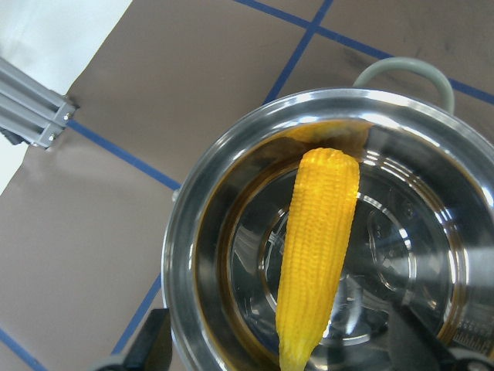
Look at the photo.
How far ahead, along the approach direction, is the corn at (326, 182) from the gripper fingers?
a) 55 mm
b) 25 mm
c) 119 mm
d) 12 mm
c)
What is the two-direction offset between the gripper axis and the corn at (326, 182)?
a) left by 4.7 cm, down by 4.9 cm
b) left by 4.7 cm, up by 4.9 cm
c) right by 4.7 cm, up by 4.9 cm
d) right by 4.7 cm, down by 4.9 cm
c)
